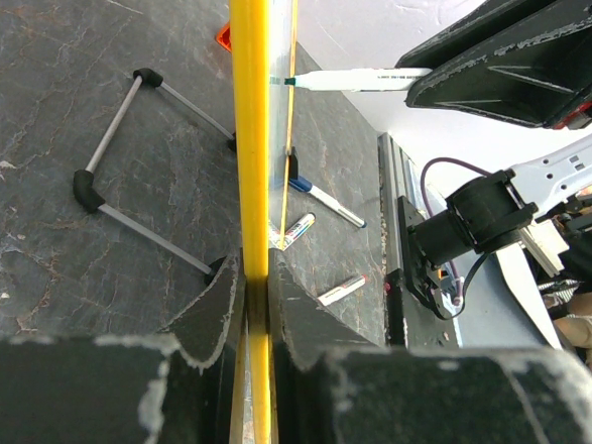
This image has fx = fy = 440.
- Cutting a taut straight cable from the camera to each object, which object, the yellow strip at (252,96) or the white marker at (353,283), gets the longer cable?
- The white marker
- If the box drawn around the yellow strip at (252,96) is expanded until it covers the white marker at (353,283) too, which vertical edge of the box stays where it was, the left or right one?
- Left
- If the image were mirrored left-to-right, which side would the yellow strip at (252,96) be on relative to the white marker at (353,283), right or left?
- Right
